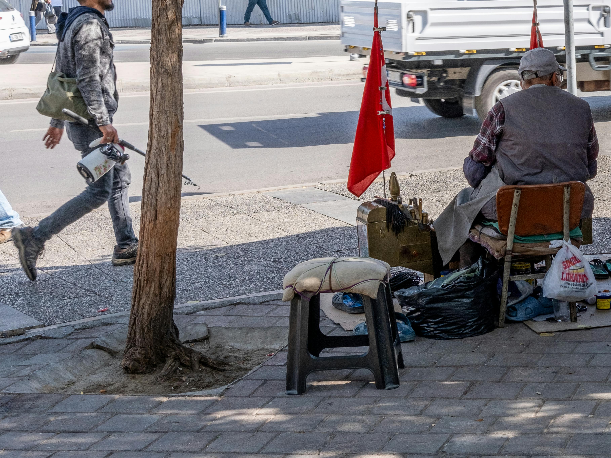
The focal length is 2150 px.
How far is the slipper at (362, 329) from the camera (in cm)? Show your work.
Opposite edges: (355, 326), (415, 334)
Actual span across the view: about 29.0 cm
Span in pixels = sqrt((415 - 355)^2 + (334 - 326)^2) = 61 px
Distance = focal length * actual span / span in pixels = 2150 * 29.0 / 61 = 1022.1 cm
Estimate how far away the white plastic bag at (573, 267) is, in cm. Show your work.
Opposite edges: (569, 243), (569, 301)
Actual span across the view: about 27.9 cm
Span in pixels = 301 - 243 = 58 px
Distance = focal length * actual span / span in pixels = 2150 * 27.9 / 58 = 1034.2 cm
